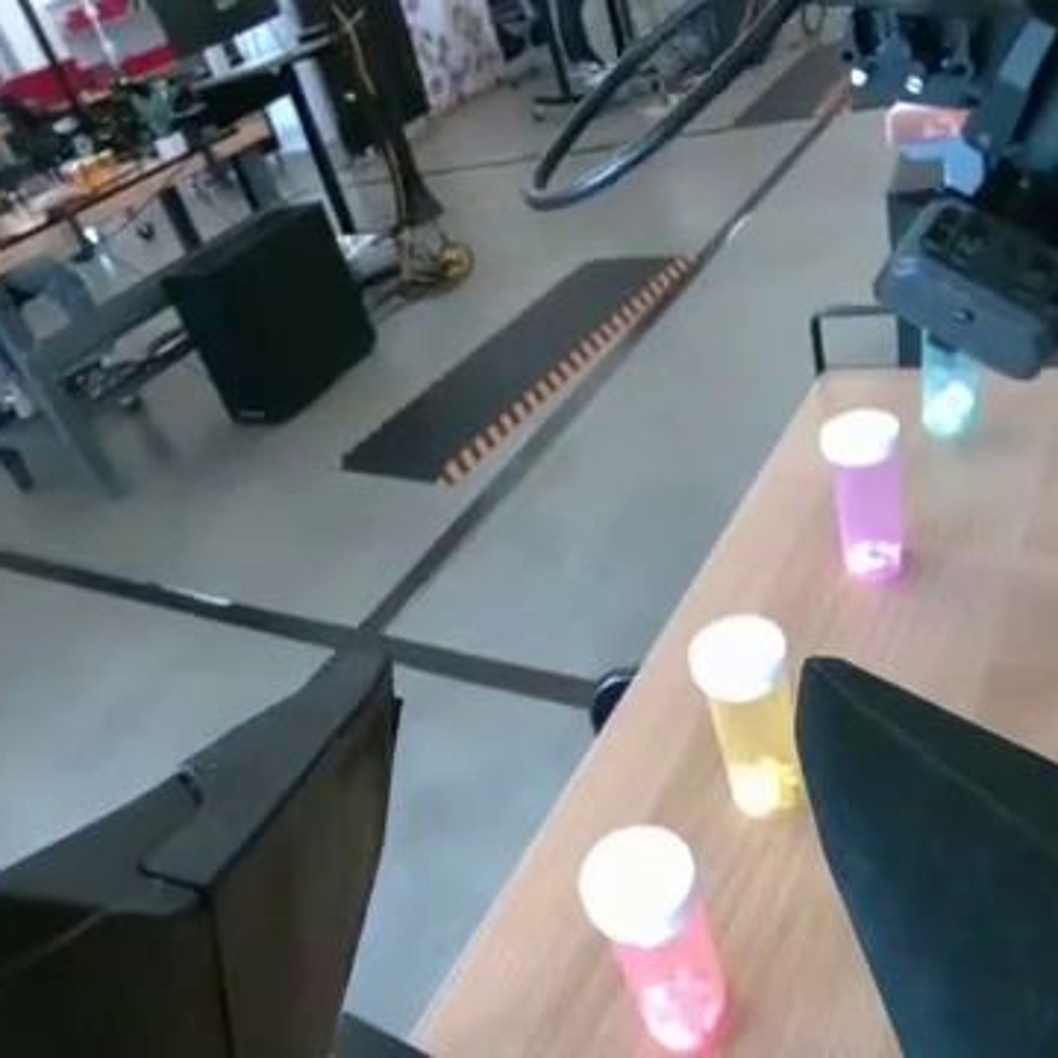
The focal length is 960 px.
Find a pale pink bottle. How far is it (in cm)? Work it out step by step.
Location: (645, 909)
Edge pixels: (615, 952), (707, 929)
Size in pixels = √((707 − 615)² + (952 − 929)²) = 95 px
True size ≈ 2.2 cm
Depth = focal length × true size / size in pixels = 960 × 2.2 / 95 = 22.2 cm
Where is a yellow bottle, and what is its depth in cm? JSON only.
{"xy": [736, 650], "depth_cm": 26.4}
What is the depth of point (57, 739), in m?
2.180
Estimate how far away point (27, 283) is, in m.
3.123
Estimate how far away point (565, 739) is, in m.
1.728
